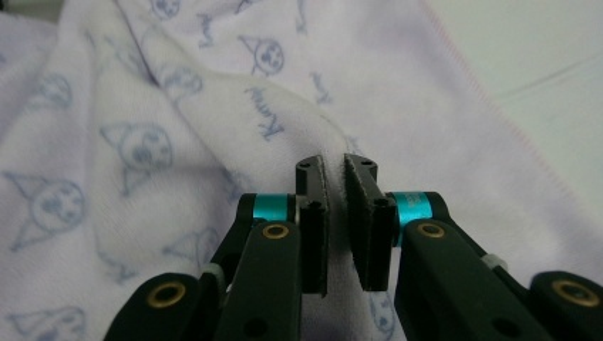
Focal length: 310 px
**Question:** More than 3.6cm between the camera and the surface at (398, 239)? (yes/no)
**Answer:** yes

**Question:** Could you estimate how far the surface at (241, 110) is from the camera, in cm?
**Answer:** around 15.2cm

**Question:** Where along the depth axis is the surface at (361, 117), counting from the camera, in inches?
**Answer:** around 6.5in

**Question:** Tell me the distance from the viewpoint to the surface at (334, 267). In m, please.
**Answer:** around 0.099m

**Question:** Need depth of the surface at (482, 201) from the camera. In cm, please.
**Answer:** around 13.7cm

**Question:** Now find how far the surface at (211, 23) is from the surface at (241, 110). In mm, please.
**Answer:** around 73mm

